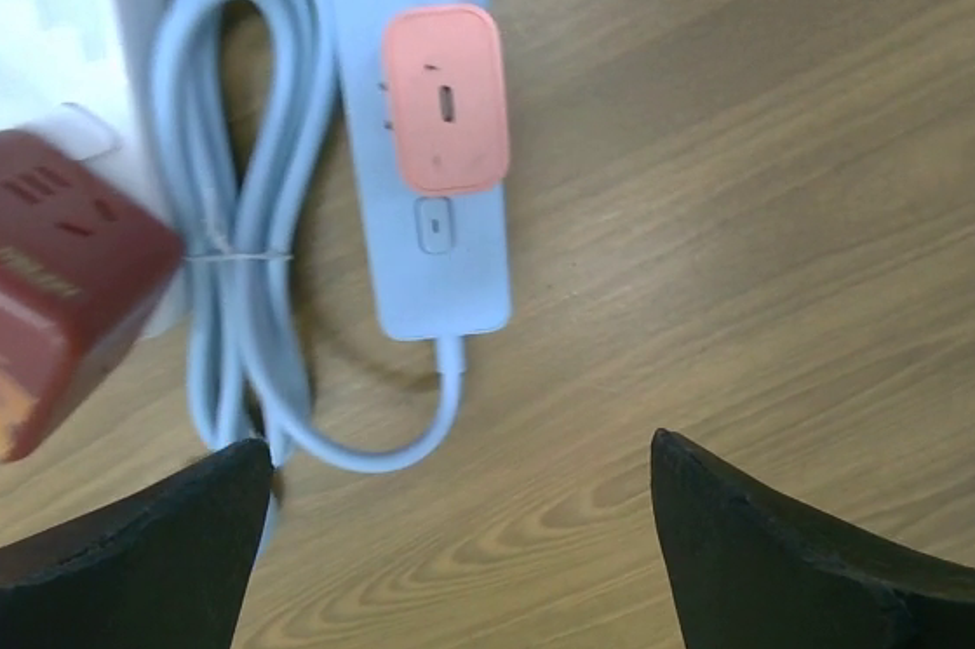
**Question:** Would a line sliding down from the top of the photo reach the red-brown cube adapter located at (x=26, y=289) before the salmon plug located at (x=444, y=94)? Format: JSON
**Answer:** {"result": "no"}

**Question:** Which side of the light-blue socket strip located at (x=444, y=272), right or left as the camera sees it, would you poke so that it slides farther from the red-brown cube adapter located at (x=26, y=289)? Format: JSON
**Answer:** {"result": "left"}

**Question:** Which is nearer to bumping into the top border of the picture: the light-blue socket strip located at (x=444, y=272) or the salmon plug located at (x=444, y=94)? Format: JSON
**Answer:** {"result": "the salmon plug"}

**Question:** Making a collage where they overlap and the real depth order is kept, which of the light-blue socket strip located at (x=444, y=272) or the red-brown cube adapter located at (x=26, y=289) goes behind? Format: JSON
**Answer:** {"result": "the light-blue socket strip"}

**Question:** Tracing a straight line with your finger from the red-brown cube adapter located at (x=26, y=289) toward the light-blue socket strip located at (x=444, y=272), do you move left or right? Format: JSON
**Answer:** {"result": "right"}

